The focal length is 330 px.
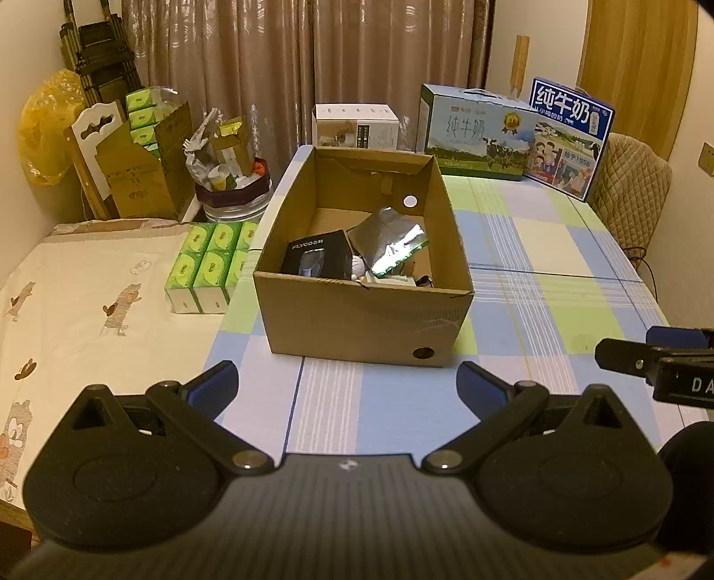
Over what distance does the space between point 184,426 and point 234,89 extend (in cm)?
183.1

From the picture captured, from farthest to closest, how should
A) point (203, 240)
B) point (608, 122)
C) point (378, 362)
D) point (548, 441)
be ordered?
point (203, 240) → point (608, 122) → point (378, 362) → point (548, 441)

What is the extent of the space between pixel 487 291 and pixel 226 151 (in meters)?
1.017

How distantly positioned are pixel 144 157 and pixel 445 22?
141.1 centimetres

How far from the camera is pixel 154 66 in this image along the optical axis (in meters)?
1.309

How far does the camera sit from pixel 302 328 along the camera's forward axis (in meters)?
0.353

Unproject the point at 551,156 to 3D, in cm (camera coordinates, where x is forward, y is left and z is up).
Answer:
(71.2, -53.4, 33.2)

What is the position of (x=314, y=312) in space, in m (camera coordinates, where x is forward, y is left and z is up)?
(0.332, 0.034, -0.029)

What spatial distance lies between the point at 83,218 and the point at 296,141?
1.156 m

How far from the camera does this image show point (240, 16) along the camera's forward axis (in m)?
1.164

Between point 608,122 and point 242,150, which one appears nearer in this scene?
point 608,122

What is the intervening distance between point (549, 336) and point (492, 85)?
1.326m

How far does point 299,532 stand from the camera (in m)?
0.041

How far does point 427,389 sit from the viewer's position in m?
0.365

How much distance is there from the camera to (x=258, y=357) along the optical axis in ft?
1.280

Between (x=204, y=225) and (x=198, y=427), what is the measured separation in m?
0.939

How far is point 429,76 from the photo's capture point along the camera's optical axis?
1354 mm

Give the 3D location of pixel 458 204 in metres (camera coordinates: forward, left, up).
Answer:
(0.668, -0.234, 0.168)

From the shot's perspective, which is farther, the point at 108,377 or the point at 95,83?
the point at 95,83

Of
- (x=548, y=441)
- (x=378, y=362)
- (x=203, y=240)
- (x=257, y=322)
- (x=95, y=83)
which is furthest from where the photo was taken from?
(x=95, y=83)

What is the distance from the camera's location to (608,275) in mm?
521

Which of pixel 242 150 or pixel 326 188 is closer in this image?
pixel 326 188

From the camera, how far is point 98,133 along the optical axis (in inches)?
38.66
